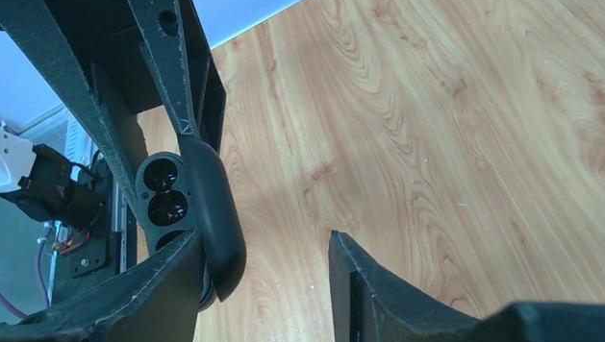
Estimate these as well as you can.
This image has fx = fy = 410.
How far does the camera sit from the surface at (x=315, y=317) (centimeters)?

About 42.2 centimeters.

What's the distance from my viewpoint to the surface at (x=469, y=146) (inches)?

About 17.7 inches.

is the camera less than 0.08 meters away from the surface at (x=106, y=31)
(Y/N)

N

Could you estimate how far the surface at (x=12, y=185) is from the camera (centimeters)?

It's 48.1 centimeters away.

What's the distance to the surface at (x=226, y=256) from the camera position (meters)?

I'd say 0.139 meters.

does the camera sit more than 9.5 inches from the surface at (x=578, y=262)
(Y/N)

Y

